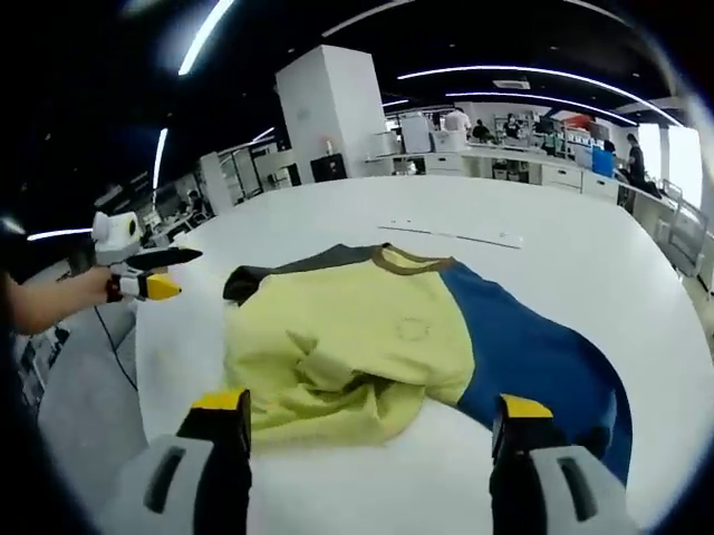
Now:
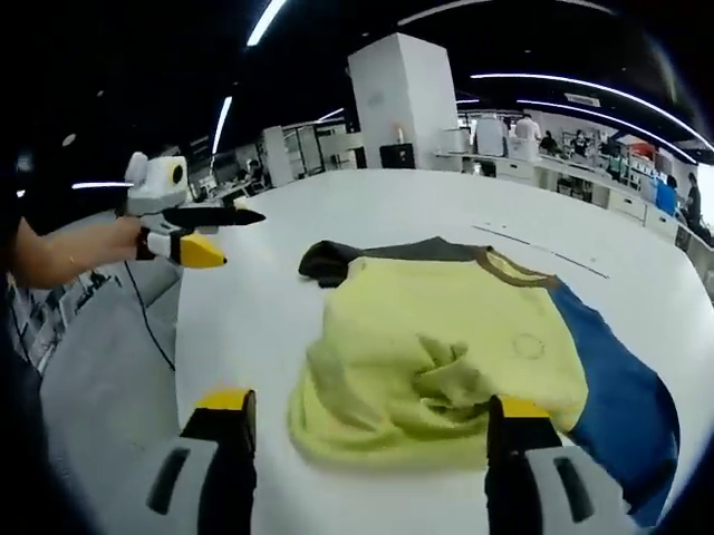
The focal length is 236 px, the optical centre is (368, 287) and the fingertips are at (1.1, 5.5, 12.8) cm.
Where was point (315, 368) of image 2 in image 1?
[229, 373]
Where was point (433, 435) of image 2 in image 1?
[314, 414]
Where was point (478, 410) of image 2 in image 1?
[347, 390]
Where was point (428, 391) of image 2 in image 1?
[304, 378]
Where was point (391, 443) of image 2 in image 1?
[282, 423]
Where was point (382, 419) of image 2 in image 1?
[270, 404]
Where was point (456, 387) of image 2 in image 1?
[318, 371]
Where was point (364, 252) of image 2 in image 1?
[274, 270]
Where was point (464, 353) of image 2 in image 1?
[317, 344]
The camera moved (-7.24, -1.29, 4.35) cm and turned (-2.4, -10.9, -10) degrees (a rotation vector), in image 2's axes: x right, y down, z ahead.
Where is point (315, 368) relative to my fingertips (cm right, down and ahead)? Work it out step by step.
Match in image 1: (229, 373)
Lens distortion: too large to triangulate
Estimated depth ≈ 18.4 cm
Right of the camera ≈ -4.4 cm
Down from the camera ≈ 6.7 cm
Offset = (right, down, depth) - fingertips = (-4.4, 6.7, 18.4) - (1.1, 5.5, 12.8) = (-5.5, 1.2, 5.6) cm
Between the fingers? no
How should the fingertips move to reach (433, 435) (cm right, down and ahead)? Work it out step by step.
Match in image 1: (314, 414)
Lens distortion: too large to triangulate
Estimated depth ≈ 13.8 cm
Right of the camera ≈ 4.6 cm
Down from the camera ≈ 10.4 cm
Offset = (right, down, depth) - fingertips = (4.6, 10.4, 13.8) - (1.1, 5.5, 12.8) = (3.5, 4.9, 1.0) cm
Between the fingers? no
